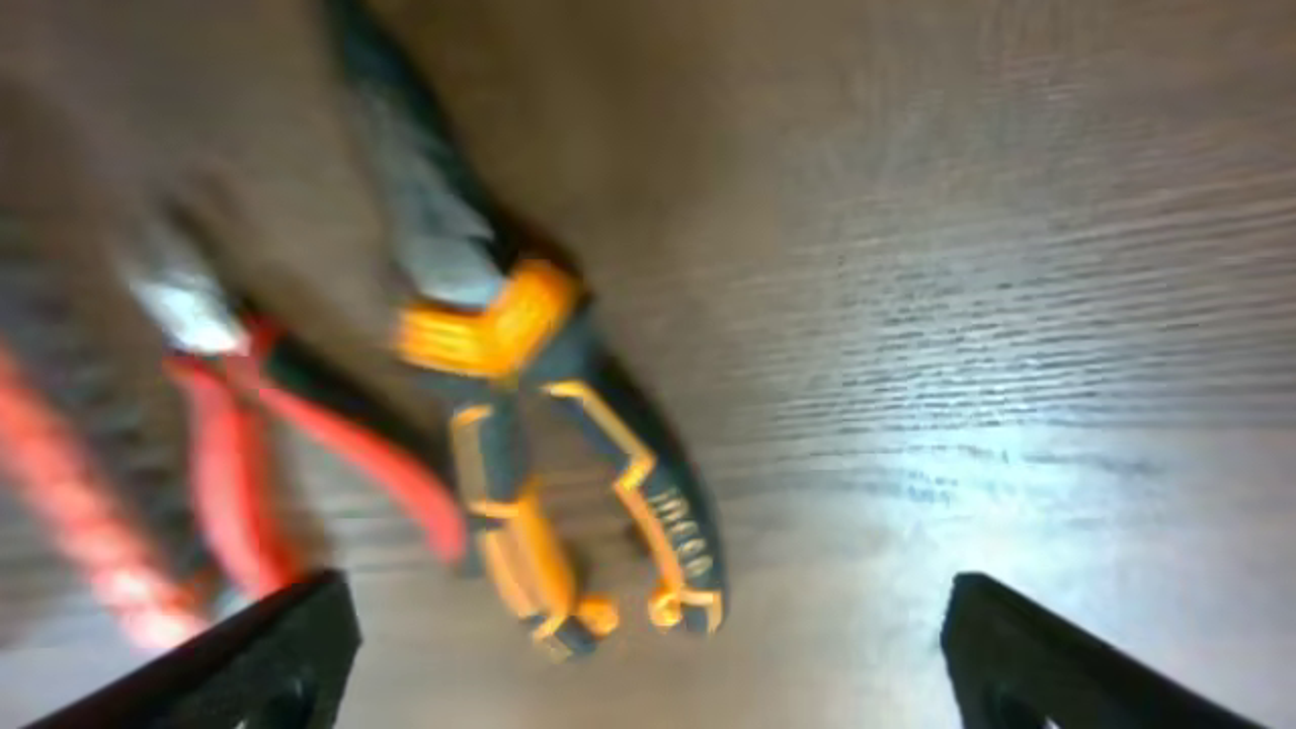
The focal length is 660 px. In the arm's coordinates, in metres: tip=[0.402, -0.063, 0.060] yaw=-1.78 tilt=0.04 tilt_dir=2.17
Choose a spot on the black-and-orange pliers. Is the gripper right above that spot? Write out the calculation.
Black-and-orange pliers: pixel (487, 450)
Going straight down, the gripper lands at: (651, 382)
Error right in the image ≈ -0.036 m
Error up in the image ≈ -0.009 m
Image right, in the arm's axes = (cos(yaw), sin(yaw)) = (cos(-1.78), sin(-1.78)) = (-0.208, -0.978)
Image up, in the arm's axes = (-sin(yaw), cos(yaw)) = (0.978, -0.208)
Move = error right * image right + error up * image up = -0.036 * (-0.208, -0.978) + (-0.009) * (0.978, -0.208) = (-0.001, 0.037) m
Target = tip + move = (0.402, -0.063) + (-0.001, 0.037) = (0.401, -0.026) m
Length of the move = sqrt((-0.001)^2 + 0.037^2) = 0.037 m
Lined up (within 0.02 m)? 0.037 >= 0.02, so no
